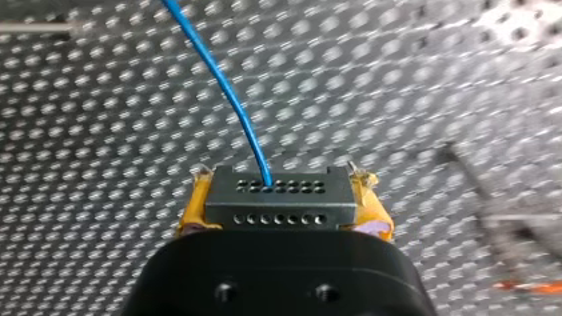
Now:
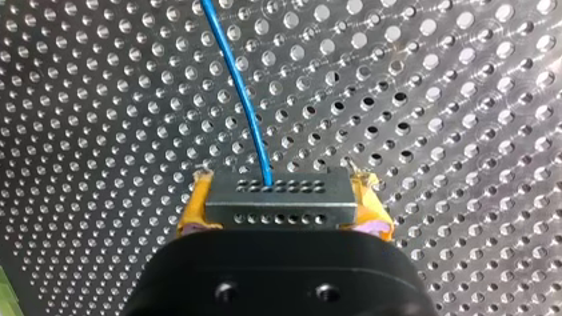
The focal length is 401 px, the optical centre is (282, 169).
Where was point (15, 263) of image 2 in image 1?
out of view
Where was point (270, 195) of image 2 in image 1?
moved
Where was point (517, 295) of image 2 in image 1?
out of view
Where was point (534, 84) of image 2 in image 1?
hidden
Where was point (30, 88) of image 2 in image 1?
out of view
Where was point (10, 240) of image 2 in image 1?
out of view
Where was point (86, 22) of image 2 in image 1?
out of view
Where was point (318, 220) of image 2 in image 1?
moved
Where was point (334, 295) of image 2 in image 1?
on the gripper
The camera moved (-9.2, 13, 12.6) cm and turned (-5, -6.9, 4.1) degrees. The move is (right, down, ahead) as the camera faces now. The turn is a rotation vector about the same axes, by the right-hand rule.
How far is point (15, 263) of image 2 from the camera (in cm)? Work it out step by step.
Match in image 1: out of view, so can't triangulate
Estimated depth ≈ 44.7 cm
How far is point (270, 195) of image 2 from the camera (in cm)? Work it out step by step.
Match in image 1: it moved, so can't triangulate
Estimated depth ≈ 11.2 cm
